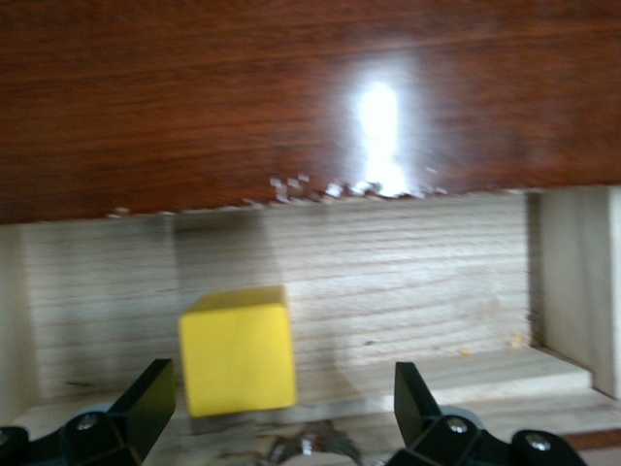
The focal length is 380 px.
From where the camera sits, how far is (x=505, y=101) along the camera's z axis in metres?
0.138

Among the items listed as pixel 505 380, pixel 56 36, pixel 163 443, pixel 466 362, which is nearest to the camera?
pixel 56 36

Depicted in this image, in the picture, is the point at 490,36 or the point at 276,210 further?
the point at 276,210

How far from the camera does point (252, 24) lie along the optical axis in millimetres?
132

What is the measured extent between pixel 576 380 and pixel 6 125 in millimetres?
280

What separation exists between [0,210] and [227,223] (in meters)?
0.108

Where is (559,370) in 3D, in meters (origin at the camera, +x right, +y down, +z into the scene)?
(0.136, 0.075, 0.205)

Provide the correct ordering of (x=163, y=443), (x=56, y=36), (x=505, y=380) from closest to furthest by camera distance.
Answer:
1. (x=56, y=36)
2. (x=163, y=443)
3. (x=505, y=380)

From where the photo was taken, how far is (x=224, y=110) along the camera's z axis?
0.132 m

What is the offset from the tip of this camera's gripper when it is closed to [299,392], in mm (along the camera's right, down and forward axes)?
(3, 26, 39)

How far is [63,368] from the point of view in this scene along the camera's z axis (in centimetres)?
21.3

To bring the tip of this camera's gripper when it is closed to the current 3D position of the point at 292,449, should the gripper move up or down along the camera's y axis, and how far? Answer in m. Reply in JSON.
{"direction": "down", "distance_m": 0.039}

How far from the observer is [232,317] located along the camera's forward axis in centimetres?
17.3

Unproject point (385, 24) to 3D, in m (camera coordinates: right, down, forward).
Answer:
(0.026, -0.076, 0.135)

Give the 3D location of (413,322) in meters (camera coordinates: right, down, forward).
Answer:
(0.061, 0.054, 0.228)

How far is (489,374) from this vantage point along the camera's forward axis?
0.206m

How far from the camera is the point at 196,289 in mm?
218

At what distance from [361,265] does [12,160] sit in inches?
6.68

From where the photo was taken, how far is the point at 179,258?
8.53 inches

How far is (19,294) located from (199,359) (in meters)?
0.115

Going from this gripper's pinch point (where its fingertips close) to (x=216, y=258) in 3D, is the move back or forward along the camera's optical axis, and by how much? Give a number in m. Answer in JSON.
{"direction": "forward", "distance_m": 0.055}

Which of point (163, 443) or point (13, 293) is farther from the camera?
point (13, 293)

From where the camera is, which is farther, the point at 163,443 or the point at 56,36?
the point at 163,443

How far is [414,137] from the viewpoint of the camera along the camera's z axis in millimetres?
136

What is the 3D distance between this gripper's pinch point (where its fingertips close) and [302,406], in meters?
0.037

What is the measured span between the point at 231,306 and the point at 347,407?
0.080 meters
